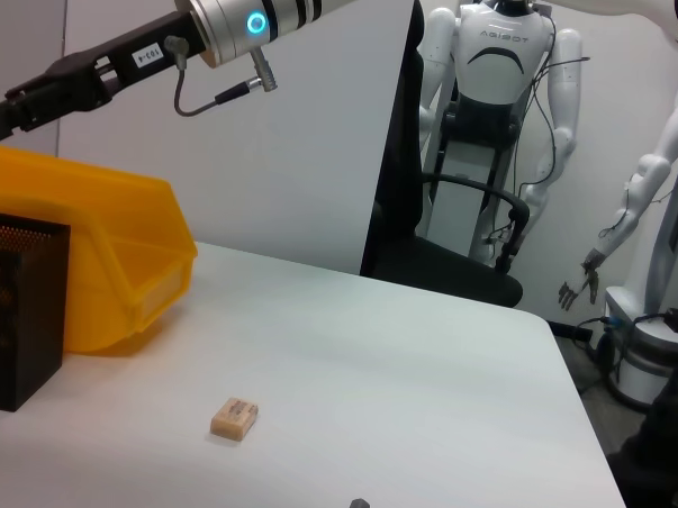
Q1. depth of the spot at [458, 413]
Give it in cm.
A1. 54.2 cm

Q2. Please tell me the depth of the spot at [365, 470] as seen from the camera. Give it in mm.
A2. 446 mm

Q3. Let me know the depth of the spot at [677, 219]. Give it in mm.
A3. 2423 mm

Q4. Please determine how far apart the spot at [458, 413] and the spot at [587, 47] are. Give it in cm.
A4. 228.7 cm

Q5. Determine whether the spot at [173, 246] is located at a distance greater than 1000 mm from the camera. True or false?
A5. False

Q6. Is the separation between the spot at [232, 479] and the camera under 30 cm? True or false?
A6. False

